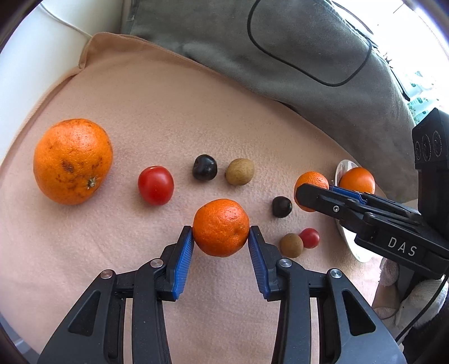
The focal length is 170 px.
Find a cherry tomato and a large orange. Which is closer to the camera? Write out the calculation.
Cherry tomato: at (156, 186), depth ≈ 12.8 cm
Large orange: at (220, 226), depth ≈ 10.4 cm
Depths: 10.4 < 12.8
Answer: large orange
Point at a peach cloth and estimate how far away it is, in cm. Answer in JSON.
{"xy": [165, 110], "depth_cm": 17.8}
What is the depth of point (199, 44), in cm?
19.3
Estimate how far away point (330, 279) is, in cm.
6.0
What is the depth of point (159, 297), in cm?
6.1
